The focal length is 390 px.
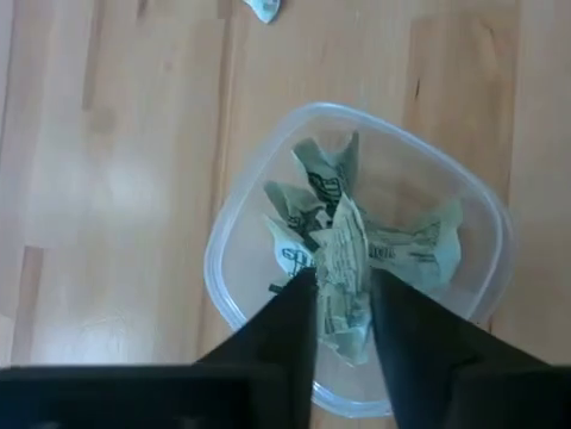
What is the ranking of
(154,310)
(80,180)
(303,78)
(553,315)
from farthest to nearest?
1. (80,180)
2. (154,310)
3. (303,78)
4. (553,315)

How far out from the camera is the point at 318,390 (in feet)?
0.550

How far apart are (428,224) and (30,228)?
0.893 feet

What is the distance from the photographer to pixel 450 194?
0.502ft

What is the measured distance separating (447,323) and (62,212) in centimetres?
26.8

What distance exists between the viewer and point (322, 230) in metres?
0.128

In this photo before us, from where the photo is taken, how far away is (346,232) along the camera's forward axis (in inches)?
4.47

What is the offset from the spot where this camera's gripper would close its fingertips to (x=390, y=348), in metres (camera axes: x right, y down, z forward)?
(0.007, 0.010, -0.023)

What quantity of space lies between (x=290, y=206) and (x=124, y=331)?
0.501ft

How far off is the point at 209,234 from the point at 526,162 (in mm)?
151

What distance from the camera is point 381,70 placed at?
0.172m

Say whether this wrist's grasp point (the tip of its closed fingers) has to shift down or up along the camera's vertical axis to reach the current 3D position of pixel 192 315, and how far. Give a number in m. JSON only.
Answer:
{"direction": "down", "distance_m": 0.034}

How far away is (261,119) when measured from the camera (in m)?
0.199

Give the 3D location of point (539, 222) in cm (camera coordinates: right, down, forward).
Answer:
(9.5, 0.3, 13.8)

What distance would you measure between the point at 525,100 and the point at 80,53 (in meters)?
0.276

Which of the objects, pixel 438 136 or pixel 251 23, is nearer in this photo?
pixel 438 136

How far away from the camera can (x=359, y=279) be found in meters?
0.107

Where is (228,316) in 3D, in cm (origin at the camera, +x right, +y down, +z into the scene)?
(-2.8, 5.1, 19.6)

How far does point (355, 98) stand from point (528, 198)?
8.5 cm

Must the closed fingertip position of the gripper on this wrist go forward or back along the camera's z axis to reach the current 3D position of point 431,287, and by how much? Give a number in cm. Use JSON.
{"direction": "forward", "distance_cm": 2.5}

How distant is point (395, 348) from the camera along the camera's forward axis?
0.083m

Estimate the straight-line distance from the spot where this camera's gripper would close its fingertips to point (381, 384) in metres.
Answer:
0.077

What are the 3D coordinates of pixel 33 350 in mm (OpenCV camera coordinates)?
(-171, 93, 270)

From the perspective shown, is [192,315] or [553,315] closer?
[553,315]

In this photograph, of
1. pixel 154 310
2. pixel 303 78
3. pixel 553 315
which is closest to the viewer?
pixel 553 315

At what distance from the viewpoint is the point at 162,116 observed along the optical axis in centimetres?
23.2

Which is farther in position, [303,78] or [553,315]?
[303,78]
